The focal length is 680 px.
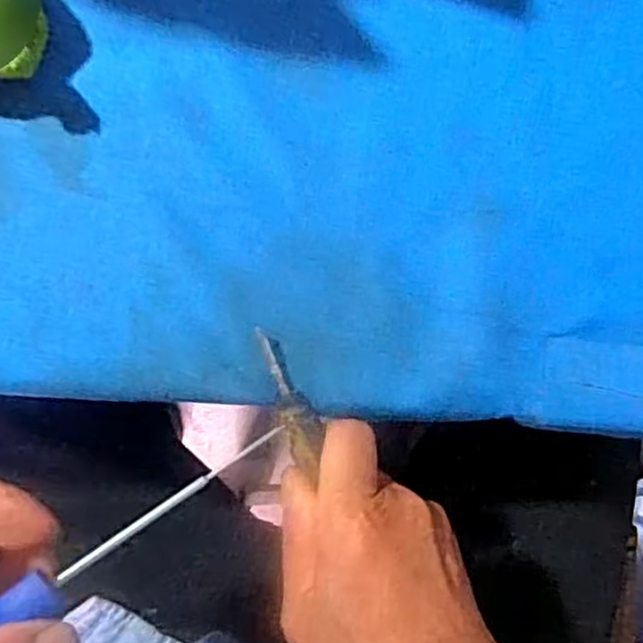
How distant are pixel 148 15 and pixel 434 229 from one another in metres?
0.159

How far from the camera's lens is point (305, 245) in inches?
12.43

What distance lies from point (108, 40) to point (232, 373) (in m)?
0.158

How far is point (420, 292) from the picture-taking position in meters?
0.311

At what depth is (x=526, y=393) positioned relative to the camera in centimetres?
30.5

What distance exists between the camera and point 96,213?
0.322m

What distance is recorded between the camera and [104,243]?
1.053 ft

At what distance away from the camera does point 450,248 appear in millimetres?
309

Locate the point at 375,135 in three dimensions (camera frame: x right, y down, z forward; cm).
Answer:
(2.7, -8.6, 31.5)

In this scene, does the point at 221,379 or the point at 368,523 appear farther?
the point at 221,379

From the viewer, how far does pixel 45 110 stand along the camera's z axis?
327 mm

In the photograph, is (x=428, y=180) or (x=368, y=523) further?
(x=428, y=180)

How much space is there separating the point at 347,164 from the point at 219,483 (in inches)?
9.94

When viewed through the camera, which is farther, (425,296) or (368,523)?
(425,296)

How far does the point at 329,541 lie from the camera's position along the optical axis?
280 millimetres

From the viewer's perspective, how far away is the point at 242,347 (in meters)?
0.314

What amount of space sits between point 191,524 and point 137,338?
183 millimetres

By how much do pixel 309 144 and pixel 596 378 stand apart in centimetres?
17.2

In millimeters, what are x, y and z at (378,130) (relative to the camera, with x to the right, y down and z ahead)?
(28, -88, 315)

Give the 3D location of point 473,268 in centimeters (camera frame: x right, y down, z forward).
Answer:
(7.2, -2.5, 30.7)

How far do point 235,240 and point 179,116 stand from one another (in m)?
0.061
